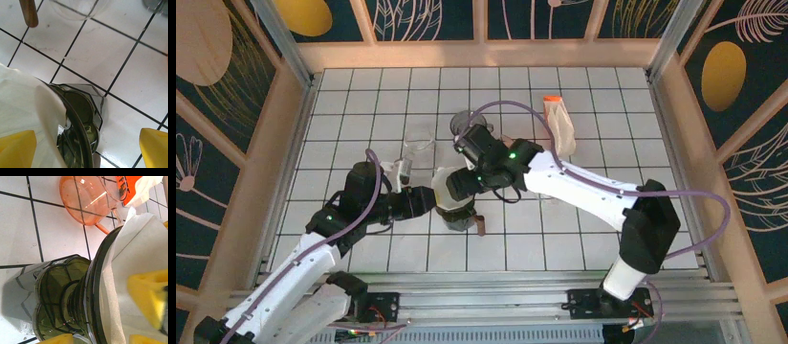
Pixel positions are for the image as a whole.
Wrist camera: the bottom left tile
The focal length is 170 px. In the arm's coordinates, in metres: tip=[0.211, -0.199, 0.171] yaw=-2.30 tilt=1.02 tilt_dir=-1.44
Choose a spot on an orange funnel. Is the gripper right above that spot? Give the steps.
Orange funnel: at (84, 197)
Going straight down, the gripper lands at: (42, 335)
Gap right in the picture ≈ 0.116 m
Gap up in the picture ≈ 0.250 m
Picture right, in the arm's axes = (cos(yaw), sin(yaw)) = (cos(-2.30), sin(-2.30)) = (-0.666, -0.746)
Picture up, in the arm's axes = (-sin(yaw), cos(yaw)) = (0.746, -0.666)
Move = gap right · picture right + gap up · picture up = 0.116 · (-0.666, -0.746) + 0.250 · (0.746, -0.666) = (0.109, -0.253) m
New position = tip + move = (0.211, -0.199) + (0.109, -0.253) = (0.320, -0.452) m
Distance to move = √(0.109² + (-0.253)²) = 0.275 m
Lined up (within 0.02 m)? 0.275 ≥ 0.02, so no
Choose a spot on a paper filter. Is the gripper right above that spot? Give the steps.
Paper filter: at (142, 240)
Going straight down, the gripper lands at: (42, 335)
Gap right in the picture ≈ 0.026 m
Gap up in the picture ≈ 0.066 m
Picture right, in the arm's axes = (cos(yaw), sin(yaw)) = (cos(-2.30), sin(-2.30)) = (-0.666, -0.746)
Picture up, in the arm's axes = (-sin(yaw), cos(yaw)) = (0.746, -0.666)
Move = gap right · picture right + gap up · picture up = 0.026 · (-0.666, -0.746) + 0.066 · (0.746, -0.666) = (0.032, -0.063) m
New position = tip + move = (0.211, -0.199) + (0.032, -0.063) = (0.243, -0.262) m
Distance to move = √(0.032² + (-0.063)²) = 0.071 m
Lined up (within 0.02 m)? 0.071 ≥ 0.02, so no
